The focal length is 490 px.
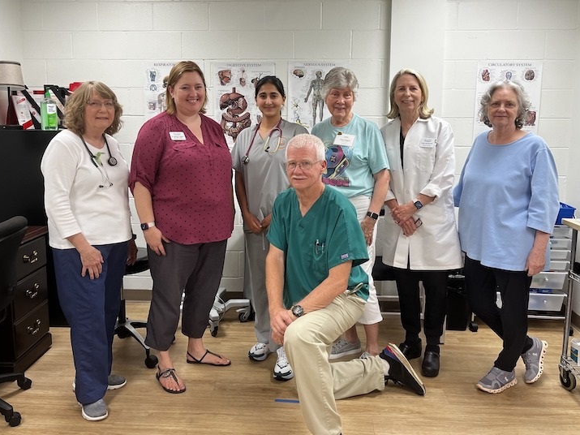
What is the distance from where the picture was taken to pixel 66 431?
2.13 m

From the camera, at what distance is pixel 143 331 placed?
11.0 ft

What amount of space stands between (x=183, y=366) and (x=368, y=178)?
4.84 ft

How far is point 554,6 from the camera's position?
3.46 meters

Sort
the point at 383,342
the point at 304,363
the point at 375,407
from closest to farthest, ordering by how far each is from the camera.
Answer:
the point at 304,363 < the point at 375,407 < the point at 383,342

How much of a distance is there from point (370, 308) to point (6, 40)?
311cm

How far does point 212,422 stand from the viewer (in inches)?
87.2

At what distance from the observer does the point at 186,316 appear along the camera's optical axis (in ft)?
8.84

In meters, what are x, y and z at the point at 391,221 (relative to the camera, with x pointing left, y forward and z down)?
(-0.56, 2.73, 0.02)

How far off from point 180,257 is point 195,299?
323 millimetres

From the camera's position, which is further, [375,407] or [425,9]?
[425,9]

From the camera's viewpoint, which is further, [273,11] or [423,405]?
[273,11]

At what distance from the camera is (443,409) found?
2334 millimetres

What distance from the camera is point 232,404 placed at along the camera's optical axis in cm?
237

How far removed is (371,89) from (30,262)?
2540 millimetres

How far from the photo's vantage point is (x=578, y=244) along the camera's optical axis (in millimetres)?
3456

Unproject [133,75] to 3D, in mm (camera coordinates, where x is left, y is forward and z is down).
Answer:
(1180, 3702, -1067)

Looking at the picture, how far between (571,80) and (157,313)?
322 centimetres

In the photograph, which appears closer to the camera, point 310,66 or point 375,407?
point 375,407

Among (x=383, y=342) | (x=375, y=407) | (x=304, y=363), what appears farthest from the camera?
(x=383, y=342)

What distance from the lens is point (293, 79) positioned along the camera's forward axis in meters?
3.63

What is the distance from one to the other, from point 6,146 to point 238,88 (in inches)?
63.8

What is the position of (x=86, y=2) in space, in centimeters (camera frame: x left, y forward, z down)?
(151, 364, -159)
